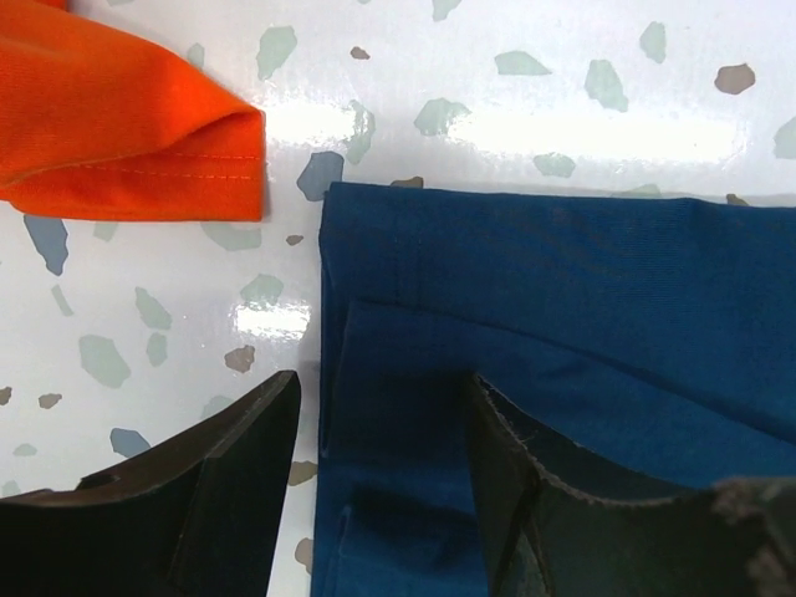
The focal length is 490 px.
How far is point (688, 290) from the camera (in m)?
0.142
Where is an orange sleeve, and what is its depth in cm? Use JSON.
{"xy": [124, 129], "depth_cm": 11.5}
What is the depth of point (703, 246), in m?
0.138
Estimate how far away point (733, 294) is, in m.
0.141
